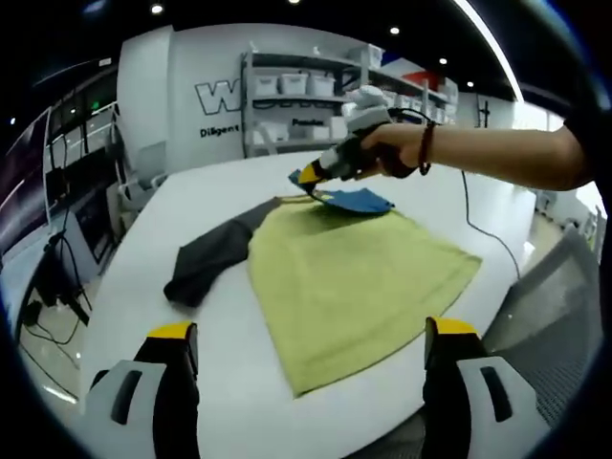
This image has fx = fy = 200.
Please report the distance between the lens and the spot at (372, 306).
22.6 cm.
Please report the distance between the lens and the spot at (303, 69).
227.7 cm.
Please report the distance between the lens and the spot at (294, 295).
24.5 cm.
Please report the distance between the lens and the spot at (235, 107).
216.6 cm.
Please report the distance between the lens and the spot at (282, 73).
219.5 cm.
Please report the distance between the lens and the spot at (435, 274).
26.5 cm.
